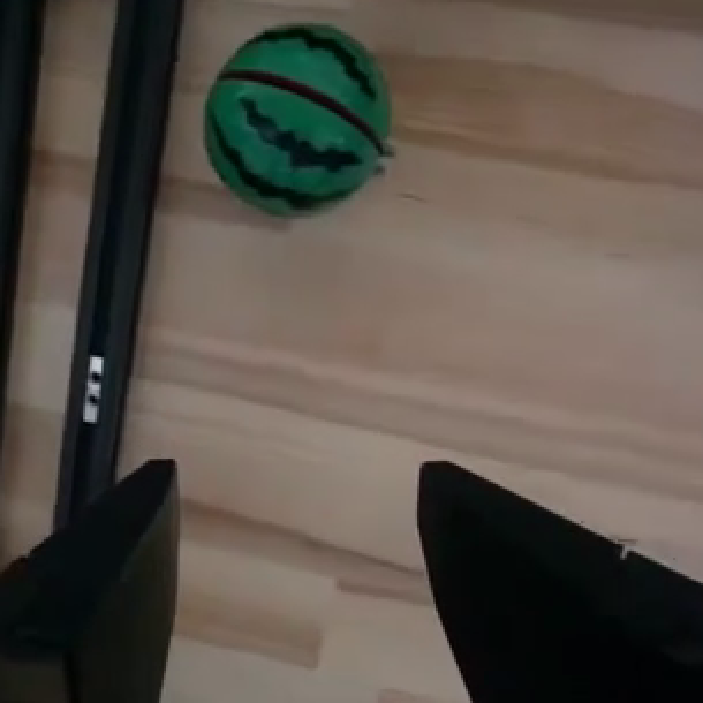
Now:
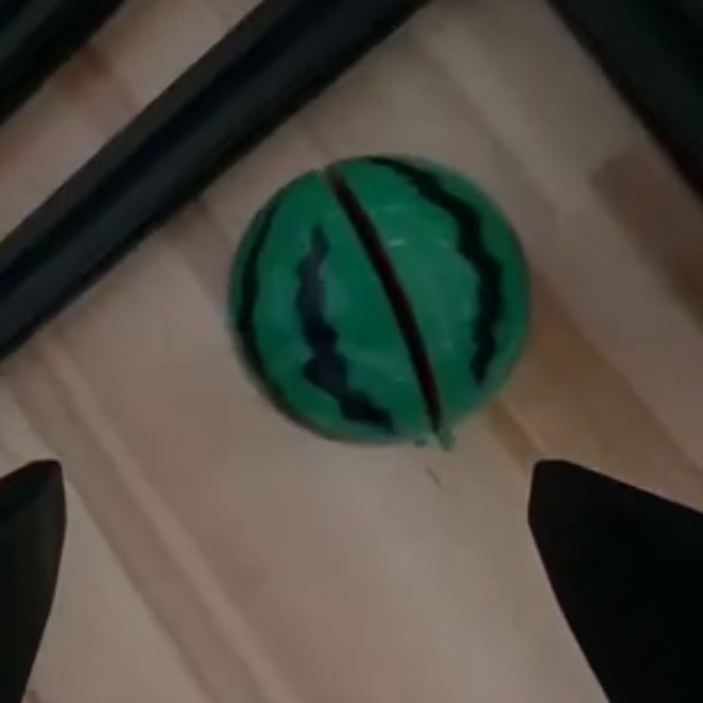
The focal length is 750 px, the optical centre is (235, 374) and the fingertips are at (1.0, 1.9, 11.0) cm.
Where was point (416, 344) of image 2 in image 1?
[331, 104]
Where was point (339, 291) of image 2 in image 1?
[278, 113]
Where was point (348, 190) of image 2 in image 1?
[240, 72]
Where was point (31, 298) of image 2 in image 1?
[121, 314]
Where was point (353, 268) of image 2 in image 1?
[274, 98]
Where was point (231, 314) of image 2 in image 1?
[235, 189]
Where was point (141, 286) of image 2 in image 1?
[174, 249]
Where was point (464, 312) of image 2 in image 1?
[338, 73]
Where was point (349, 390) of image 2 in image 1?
[322, 154]
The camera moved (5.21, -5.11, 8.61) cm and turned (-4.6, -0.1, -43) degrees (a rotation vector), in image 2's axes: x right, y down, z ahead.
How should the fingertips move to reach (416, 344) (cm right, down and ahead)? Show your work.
Match in image 1: (331, 104)
Lens distortion: small
Without the rotation = (331, 104) rotated by (4.6, 0.1, 43) degrees = (519, 184)
Parallax in y = 184 - 344 = -160 px
Pixels from centre = 184 - 374 = -190 px
Depth = (focal length · move down - pixels from centre · move ahead) / parallax = (750 · (-5.11) - (-190) · 8.61) / (-160) = (-3832.5 - (-1635.9)) / (-160) = -2196.6 / (-160) = 13.7 cm
Right of the camera = (x - centre x) · depth / focal length = (416 - 235) · 13.7 / 750 = 3.3 cm
Down from the camera = (y - centre y) · depth / focal length = (344 - 374) · 13.7 / 750 = -0.5 cm
Offset = (right, down, depth) - fingertips = (3.3, -0.5, 13.7) - (1.0, 1.9, 11.0) = (2.3, -2.4, 2.7) cm
Is that point where the fingertips would close? no
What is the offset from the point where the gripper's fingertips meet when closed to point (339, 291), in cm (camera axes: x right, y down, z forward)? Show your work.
Match in image 1: (278, 113)
Lens distortion: small
Without the rotation = (278, 113) rotated by (4.6, 0.1, 43) degrees = (473, 153)
Parallax in y = 153 - 291 = -138 px
Pixels from centre = 153 - 374 = -221 px
Depth = (focal length · move down - pixels from centre · move ahead) / parallax = (750 · (-5.11) - (-221) · 8.61) / (-138) = (-3832.5 - (-1902.81)) / (-138) = -1929.69 / (-138) = 14.0 cm
Right of the camera = (x - centre x) · depth / focal length = (339 - 235) · 14.0 / 750 = 1.9 cm
Down from the camera = (y - centre y) · depth / focal length = (291 - 374) · 14.0 / 750 = -1.5 cm
Offset = (right, down, depth) - fingertips = (1.9, -1.5, 14.0) - (1.0, 1.9, 11.0) = (0.9, -3.4, 3.0) cm
Is that point where the fingertips would close? no
